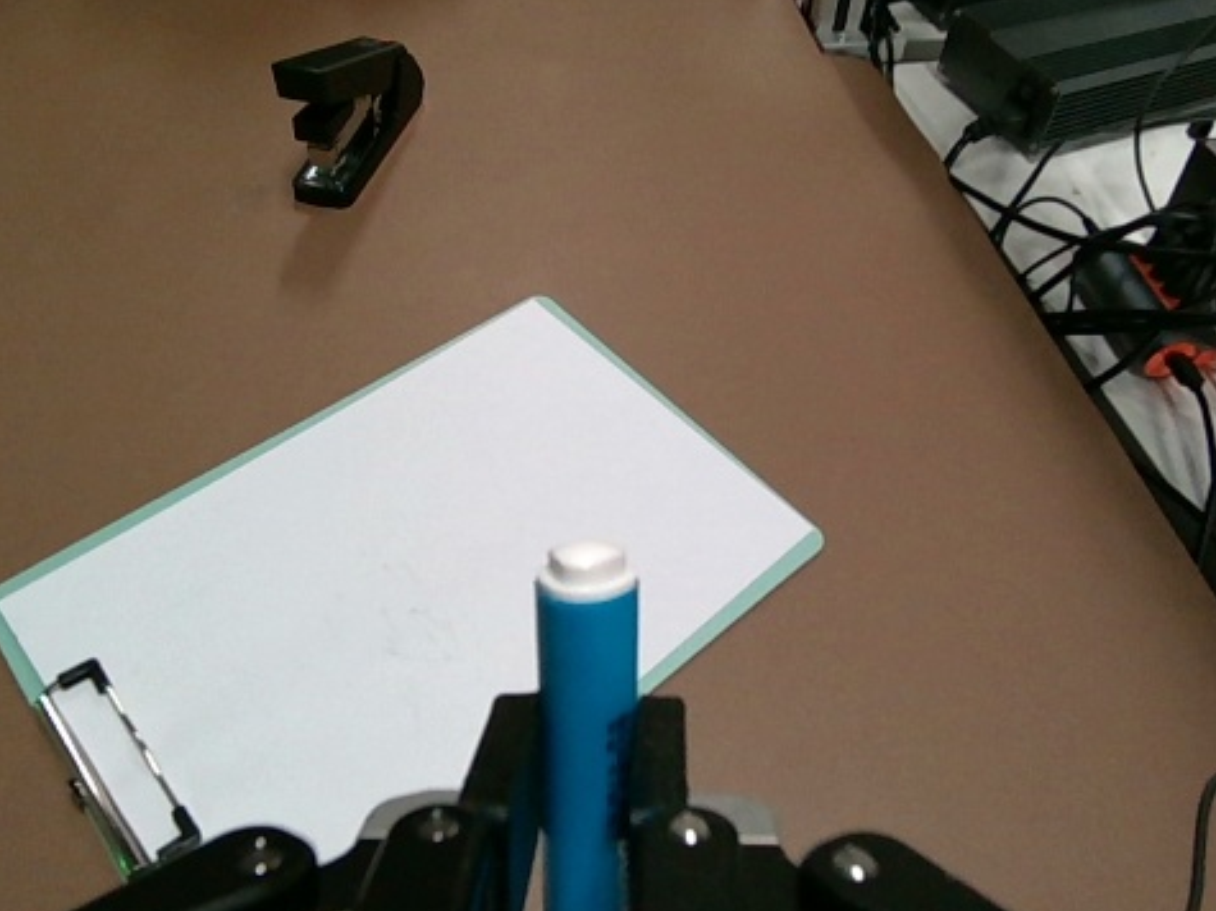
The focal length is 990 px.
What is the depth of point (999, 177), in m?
0.680
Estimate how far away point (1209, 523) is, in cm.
48.7
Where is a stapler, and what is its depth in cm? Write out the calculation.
Location: (359, 88)
Opposite edges: (342, 45), (366, 179)
Size in the image = sqrt((366 - 342)^2 + (179 - 45)^2) = 136 px
True size ≈ 8.2 cm
Distance from the camera = focal length * true size / size in the image = 990 * 8.2 / 136 = 59.7 cm
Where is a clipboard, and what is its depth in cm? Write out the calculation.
Location: (308, 620)
Opposite edges: (72, 774), (703, 433)
Size in the image = sqrt((703 - 72)^2 + (774 - 433)^2) = 717 px
True size ≈ 30.6 cm
Distance from the camera = focal length * true size / size in the image = 990 * 30.6 / 717 = 42.3 cm
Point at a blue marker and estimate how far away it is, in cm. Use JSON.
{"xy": [587, 587], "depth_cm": 14.7}
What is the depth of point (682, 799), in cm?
12.8
